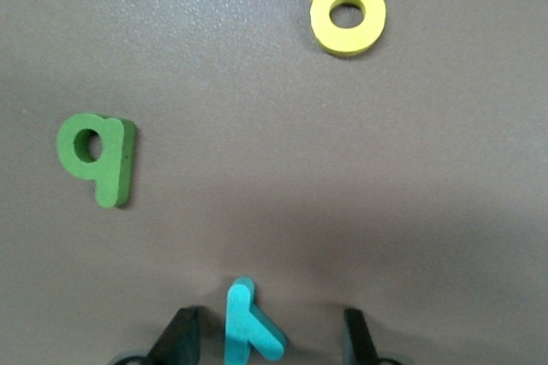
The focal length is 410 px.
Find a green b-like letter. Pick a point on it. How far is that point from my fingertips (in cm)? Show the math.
Where the fingertips would meet: pixel (273, 331), depth: about 16.4 cm
Green b-like letter: pixel (111, 171), depth: about 14.2 cm
Forward = object depth - fingertip depth = 14.2 - 16.4 = -2.2 cm
Right of the fingertips: about -5.6 cm
Down from the fingertips: about -6.4 cm
Total distance = sqrt(forward^2 + right^2 + down^2) = sqrt((-2.2)^2 + (-5.6)^2 + (-6.4)^2) = 8.8 cm
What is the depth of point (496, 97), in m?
0.141
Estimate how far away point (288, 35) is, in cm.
14.1
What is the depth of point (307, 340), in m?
0.156
